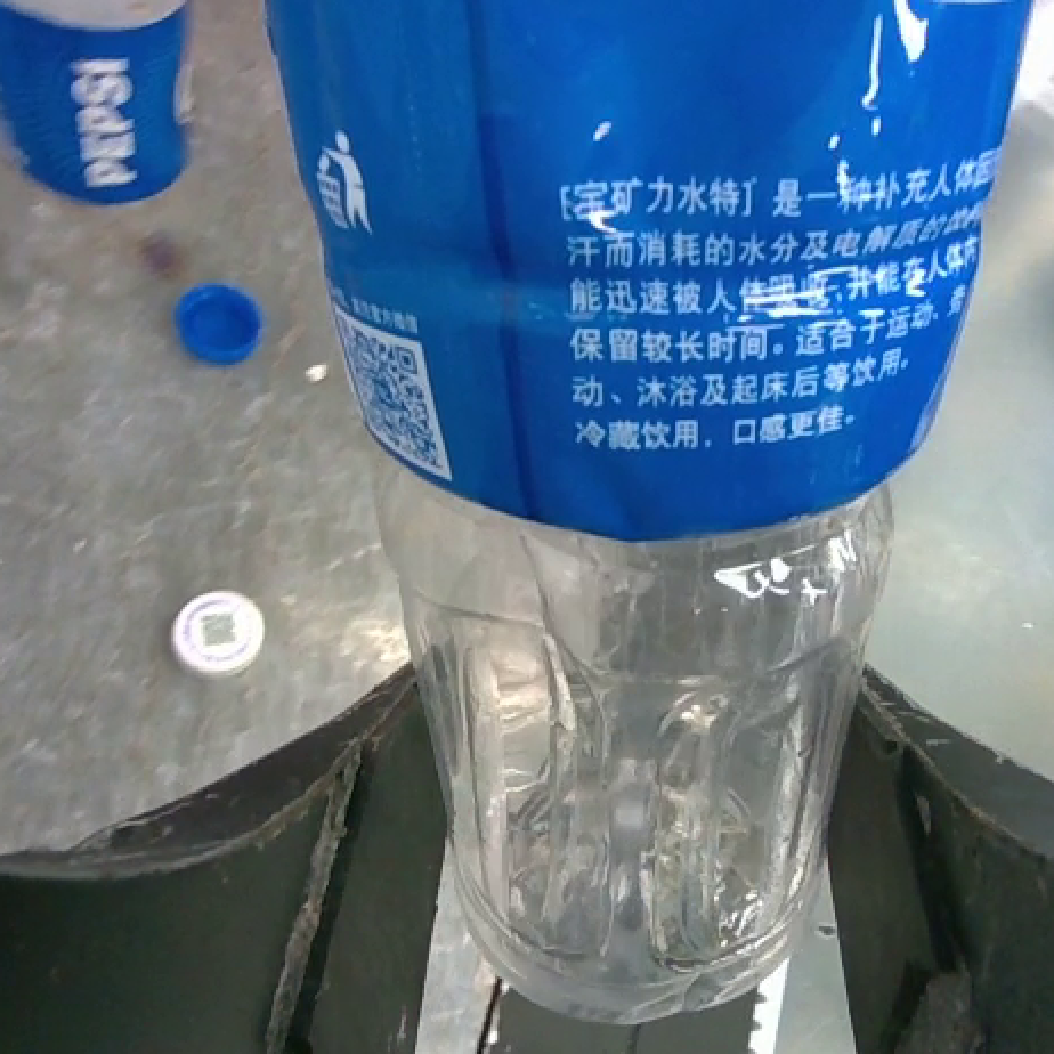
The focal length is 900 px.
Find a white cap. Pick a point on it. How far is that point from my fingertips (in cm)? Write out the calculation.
Where the fingertips would meet: pixel (638, 668), depth ≈ 14.9 cm
White cap: pixel (217, 633), depth ≈ 32.9 cm
Forward = object depth - fingertip depth = 32.9 - 14.9 = 18.0 cm
Right of the fingertips ≈ -15.8 cm
Down from the fingertips ≈ 1.1 cm
Total distance = √(forward² + right² + down²) = √(18.0² + (-15.8)² + 1.1²) = 24.0 cm
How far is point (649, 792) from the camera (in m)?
0.108
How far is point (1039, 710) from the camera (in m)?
0.509
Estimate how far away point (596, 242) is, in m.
0.062
